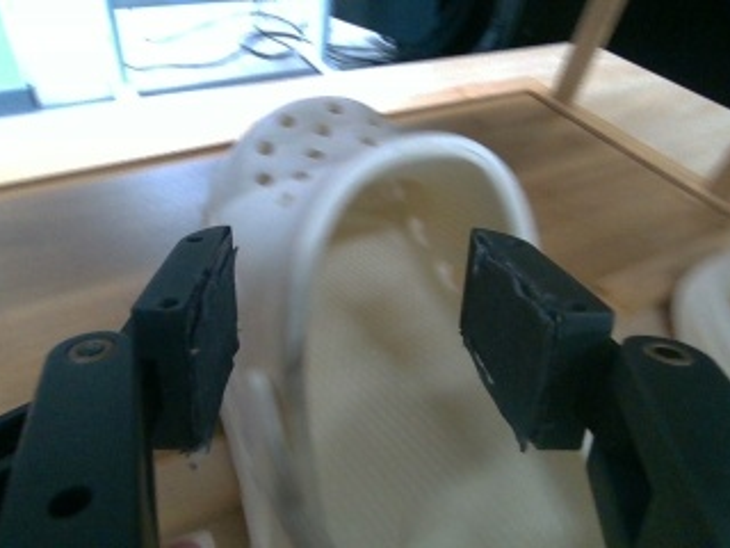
1. I'd like the distance from the camera to point (87, 359). Give it in m. Answer in JSON.
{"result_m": 0.066}
2. Tell me the distance from the viewpoint to point (343, 398). Give it in m. Answer in JSON.
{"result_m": 0.192}
3. Identify whichever of point (612, 291) and point (503, 108) lies farther from the camera. Answer in JSON.
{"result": "point (503, 108)"}
